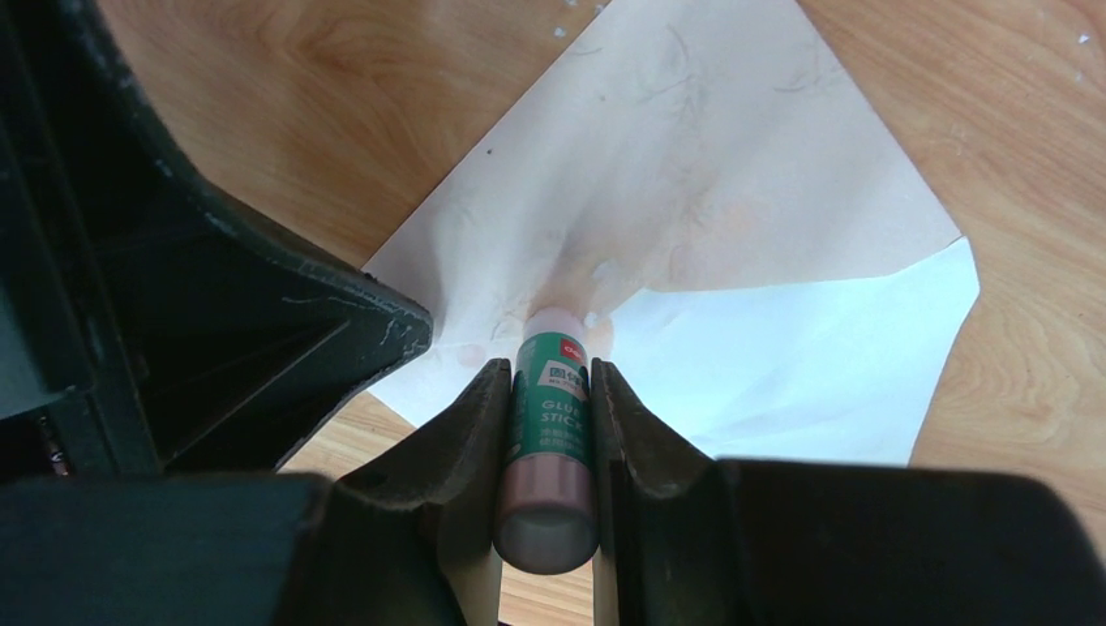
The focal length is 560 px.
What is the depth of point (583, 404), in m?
0.128
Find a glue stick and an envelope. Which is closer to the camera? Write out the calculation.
Glue stick: at (547, 531), depth ≈ 9.8 cm
Envelope: at (689, 198), depth ≈ 15.3 cm
Depths: 9.8 < 15.3
Closer: glue stick
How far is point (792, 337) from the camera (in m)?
0.169
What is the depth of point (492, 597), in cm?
10.8
